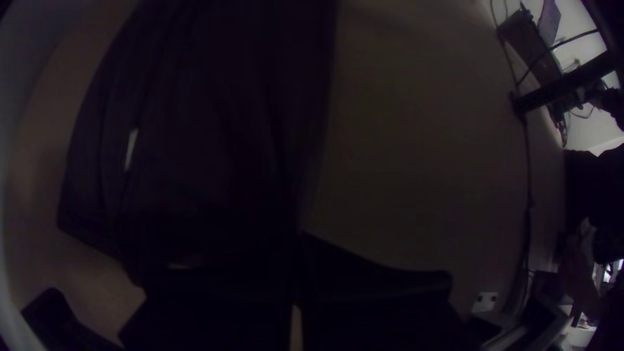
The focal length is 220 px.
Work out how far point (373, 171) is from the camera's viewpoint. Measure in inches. roughly 6.4 in
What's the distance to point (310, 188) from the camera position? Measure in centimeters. roughly 14.7 cm
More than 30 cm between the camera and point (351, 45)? no
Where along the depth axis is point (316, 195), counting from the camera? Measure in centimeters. roughly 15.5 cm
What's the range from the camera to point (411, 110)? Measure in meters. roughly 0.177 m
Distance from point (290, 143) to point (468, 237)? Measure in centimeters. roughly 19.4 cm
